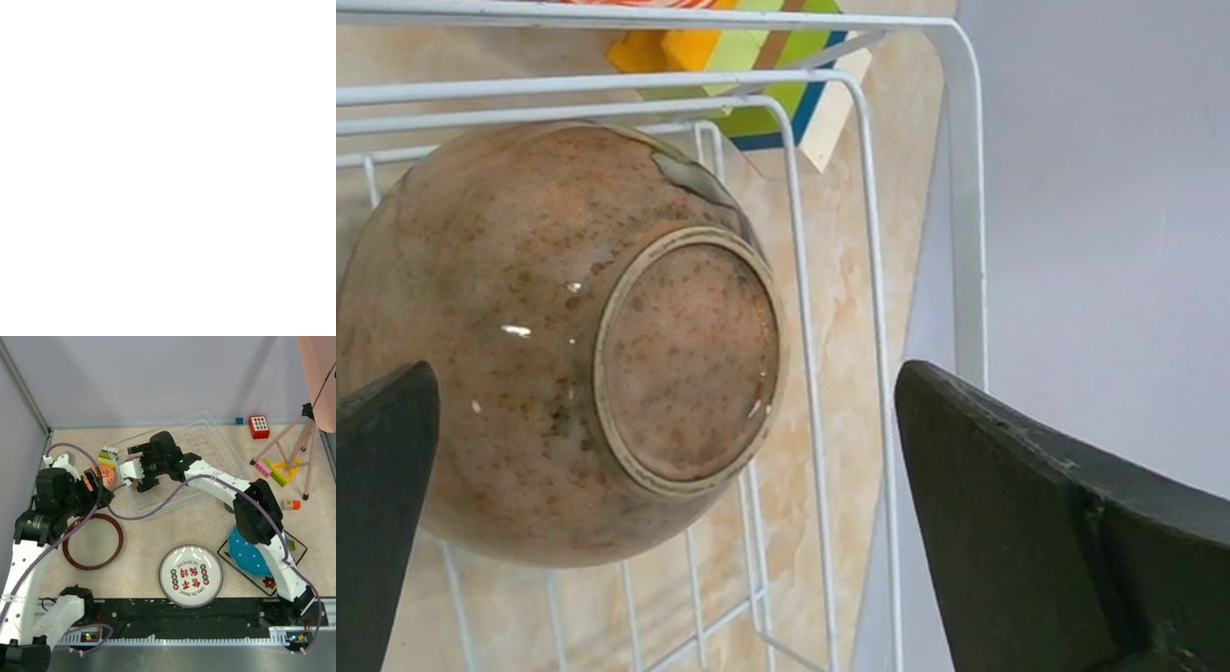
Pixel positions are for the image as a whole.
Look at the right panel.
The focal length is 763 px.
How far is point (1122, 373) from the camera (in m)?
0.38
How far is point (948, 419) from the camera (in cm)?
12.4
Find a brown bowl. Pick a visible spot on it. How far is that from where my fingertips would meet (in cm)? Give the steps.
Where the fingertips would meet: at (667, 400), depth ≈ 14.9 cm
Brown bowl: at (559, 345), depth ≈ 15.4 cm
Forward = object depth - fingertip depth = 15.4 - 14.9 = 0.5 cm
Right of the fingertips ≈ -2.2 cm
Down from the fingertips ≈ -1.0 cm
Distance = √(forward² + right² + down²) = √(0.5² + (-2.2)² + (-1.0)²) = 2.5 cm
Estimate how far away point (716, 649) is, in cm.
33.4
